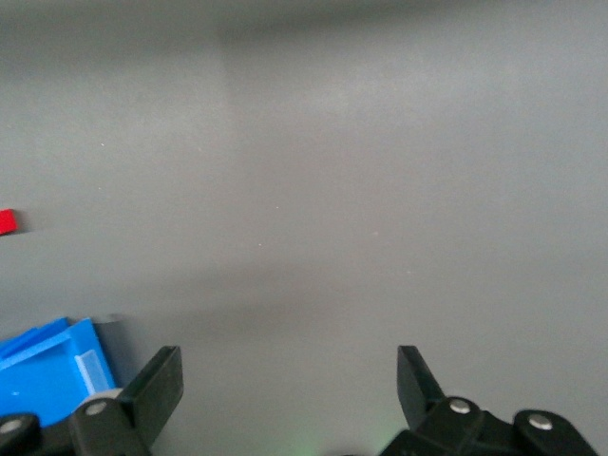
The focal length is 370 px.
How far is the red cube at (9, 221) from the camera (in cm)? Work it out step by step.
Real size ≈ 3.9 cm
Opposite edges: (9, 209), (9, 233)
Apparent size = 233 - 209 = 24 px
Distance = focal length * real size / apparent size = 370 * 3.9 / 24 = 60.1 cm
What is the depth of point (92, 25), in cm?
53.4
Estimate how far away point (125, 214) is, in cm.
59.7
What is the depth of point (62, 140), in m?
0.572
